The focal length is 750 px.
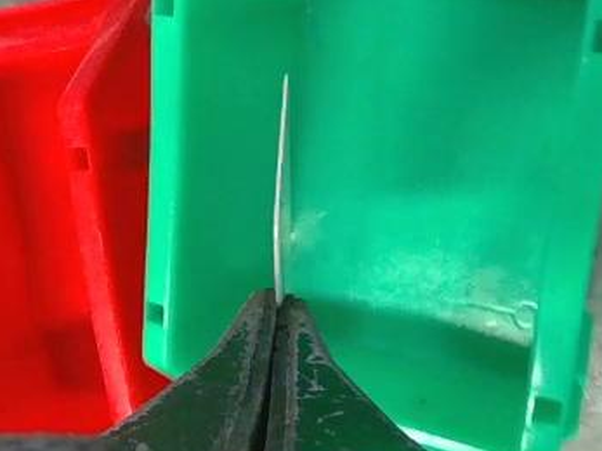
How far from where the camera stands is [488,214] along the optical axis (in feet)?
0.828

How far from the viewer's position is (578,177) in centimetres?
16.6

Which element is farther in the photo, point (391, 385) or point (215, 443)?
point (391, 385)

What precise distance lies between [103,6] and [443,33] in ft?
0.383

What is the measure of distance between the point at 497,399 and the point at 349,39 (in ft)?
0.431

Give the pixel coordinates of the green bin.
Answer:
(413, 28)

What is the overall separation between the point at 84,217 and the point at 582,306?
0.468 ft

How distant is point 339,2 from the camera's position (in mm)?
252

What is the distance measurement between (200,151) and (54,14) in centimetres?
9.5

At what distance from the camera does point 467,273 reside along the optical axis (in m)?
0.260

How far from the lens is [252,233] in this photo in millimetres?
250

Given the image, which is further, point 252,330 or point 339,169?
point 339,169

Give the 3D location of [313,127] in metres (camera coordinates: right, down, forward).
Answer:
(0.005, -0.035, 0.269)

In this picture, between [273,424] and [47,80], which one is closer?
[273,424]

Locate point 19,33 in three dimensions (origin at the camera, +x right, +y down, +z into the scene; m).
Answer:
(-0.103, -0.070, 0.275)

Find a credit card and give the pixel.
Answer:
[285, 184]

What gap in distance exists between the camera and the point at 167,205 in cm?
21.3

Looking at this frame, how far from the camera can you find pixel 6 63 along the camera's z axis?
0.275 metres

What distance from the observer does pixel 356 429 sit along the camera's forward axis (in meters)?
0.082
